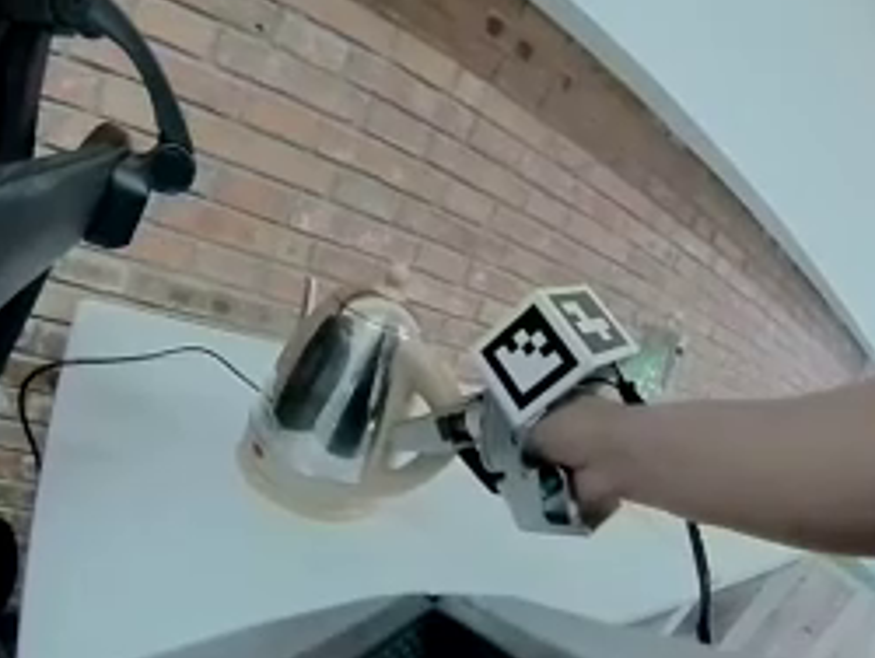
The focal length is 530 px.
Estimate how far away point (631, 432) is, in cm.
32.4
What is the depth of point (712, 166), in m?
1.14
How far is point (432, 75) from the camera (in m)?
0.80
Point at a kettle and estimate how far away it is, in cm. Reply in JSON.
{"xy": [358, 376], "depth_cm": 45.8}
